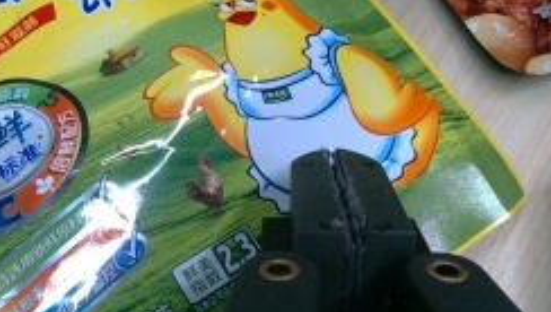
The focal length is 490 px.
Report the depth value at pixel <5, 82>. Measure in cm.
12.5
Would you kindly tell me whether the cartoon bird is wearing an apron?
Yes, it is.
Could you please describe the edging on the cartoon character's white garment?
Ruffled, with a bluish trim.
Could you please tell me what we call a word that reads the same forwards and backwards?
A palindrome.
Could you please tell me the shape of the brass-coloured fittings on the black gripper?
They are round, like small rings.
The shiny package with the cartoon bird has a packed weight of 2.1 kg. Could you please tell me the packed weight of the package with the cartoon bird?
Its packed weight is 2.1 kg.
